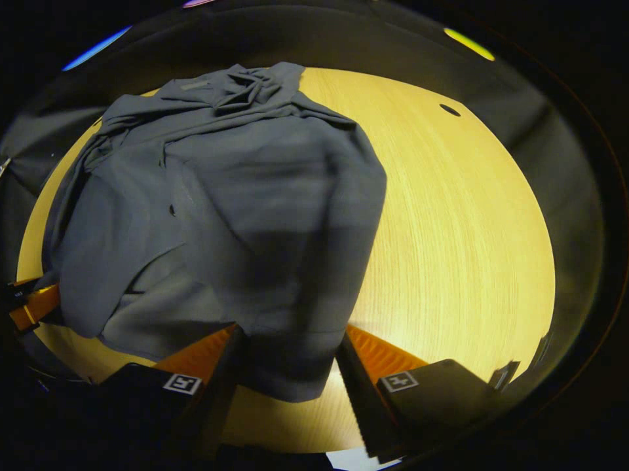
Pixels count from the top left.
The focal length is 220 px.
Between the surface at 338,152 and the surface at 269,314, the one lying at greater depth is the surface at 338,152.
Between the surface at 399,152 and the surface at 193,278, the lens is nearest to the surface at 193,278.
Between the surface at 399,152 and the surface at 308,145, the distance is 11.3 centimeters.
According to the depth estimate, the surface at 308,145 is 21.0 centimeters from the camera.
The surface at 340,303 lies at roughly 13.7 centimeters from the camera.
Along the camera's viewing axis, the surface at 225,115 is 21.6 centimeters out.
